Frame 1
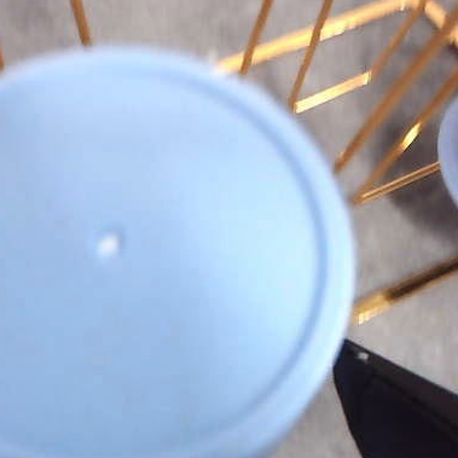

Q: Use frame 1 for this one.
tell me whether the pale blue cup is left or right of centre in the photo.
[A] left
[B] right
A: [A] left
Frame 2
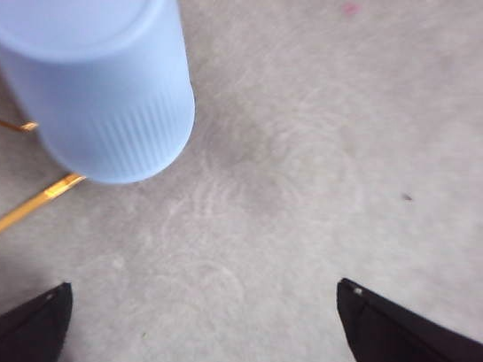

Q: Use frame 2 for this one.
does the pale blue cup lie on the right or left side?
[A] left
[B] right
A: [A] left
